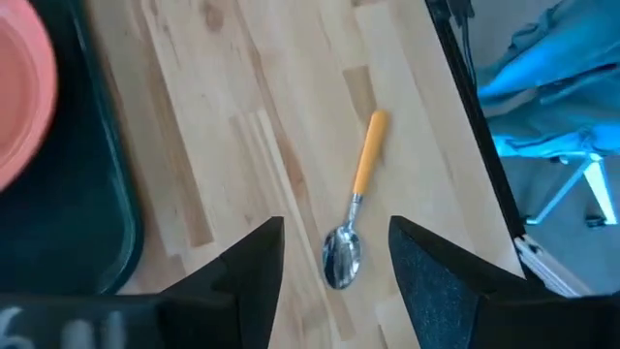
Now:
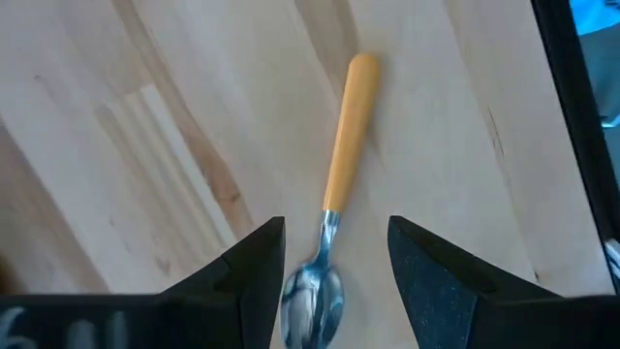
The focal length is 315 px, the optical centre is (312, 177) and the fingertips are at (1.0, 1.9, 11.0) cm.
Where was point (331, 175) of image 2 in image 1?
[358, 173]
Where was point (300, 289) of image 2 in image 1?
[336, 242]
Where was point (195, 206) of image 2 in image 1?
[276, 184]
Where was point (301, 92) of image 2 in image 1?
[344, 124]
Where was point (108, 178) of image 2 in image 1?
[227, 159]
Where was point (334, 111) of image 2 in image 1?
[361, 138]
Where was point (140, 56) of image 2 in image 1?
[261, 94]
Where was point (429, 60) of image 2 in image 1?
[413, 119]
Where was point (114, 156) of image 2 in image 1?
[234, 146]
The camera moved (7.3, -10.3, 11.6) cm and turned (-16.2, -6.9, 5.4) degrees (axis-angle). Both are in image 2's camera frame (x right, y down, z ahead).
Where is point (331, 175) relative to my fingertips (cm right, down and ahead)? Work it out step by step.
Match in image 1: (358, 173)
Lens distortion: small
Without the rotation = (358, 173) rotated by (16.2, 6.9, -5.4) degrees = (396, 73)
Parallax in y = 73 - 175 = -102 px
Pixels from centre = 73 - 177 = -104 px
Depth = (focal length * move down - pixels from centre * move ahead) / parallax = (315 * (-10.3) - (-104) * 11.6) / (-102) = (-3244.5 - (-1206.4)) / (-102) = -2038.1 / (-102) = 20.0 cm
Right of the camera = (x - centre x) * depth / focal length = (331 - 312) * 20.0 / 315 = 1.2 cm
Down from the camera = (y - centre y) * depth / focal length = (175 - 177) * 20.0 / 315 = -0.1 cm
Offset = (right, down, depth) - fingertips = (1.2, -0.1, 20.0) - (1.0, 1.9, 11.0) = (0.2, -2.0, 9.0) cm
Between the fingers? no
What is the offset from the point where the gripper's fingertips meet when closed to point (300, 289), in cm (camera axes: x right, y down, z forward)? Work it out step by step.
Match in image 1: (336, 242)
Lens distortion: small
Without the rotation = (336, 242) rotated by (16.2, 6.9, -5.4) degrees = (376, 148)
Parallax in y = 148 - 289 = -141 px
Pixels from centre = 148 - 177 = -29 px
Depth = (focal length * move down - pixels from centre * move ahead) / parallax = (315 * (-10.3) - (-29) * 11.6) / (-141) = (-3244.5 - (-336.4)) / (-141) = -2908.1 / (-141) = 20.6 cm
Right of the camera = (x - centre x) * depth / focal length = (300 - 312) * 20.6 / 315 = -0.8 cm
Down from the camera = (y - centre y) * depth / focal length = (289 - 177) * 20.6 / 315 = 7.3 cm
Offset = (right, down, depth) - fingertips = (-0.8, 7.3, 20.6) - (1.0, 1.9, 11.0) = (-1.8, 5.4, 9.6) cm
Between the fingers? no
